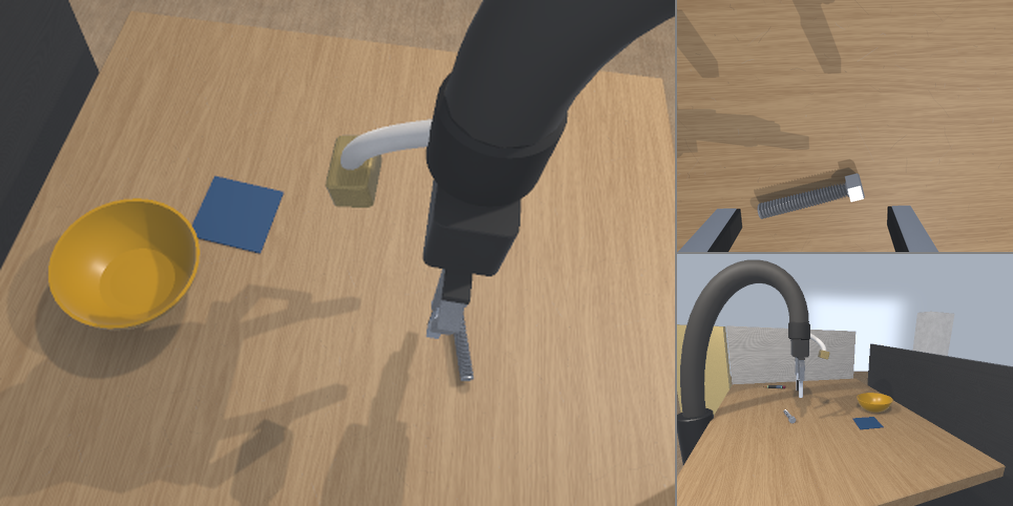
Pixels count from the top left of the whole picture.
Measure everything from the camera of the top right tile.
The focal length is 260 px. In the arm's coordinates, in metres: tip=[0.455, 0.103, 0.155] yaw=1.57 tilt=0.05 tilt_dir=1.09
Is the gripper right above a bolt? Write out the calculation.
Bolt: pixel (813, 198)
Going straight down, the gripper lands at: (819, 153)
Error right in the picture ≈ -0.005 m
Error up in the picture ≈ -0.030 m
Picture right, in the arm's axes = (cos(yaw), sin(yaw)) = (cos(1.57), sin(1.57)) = (0.001, 1.000)
Picture up, in the arm's axes = (-sin(yaw), cos(yaw)) = (-1.000, 0.001)
Move = error right × picture right + error up × picture up = -0.005 × (0.001, 1.000) + (-0.030) × (-1.000, 0.001) = (0.030, -0.005) m
New position = tip + move = (0.455, 0.103) + (0.030, -0.005) = (0.485, 0.098) m
Distance to move = √(0.030² + (-0.005)²) = 0.030 m
Lined up (within 0.02 m)? 0.030 ≥ 0.02, so no
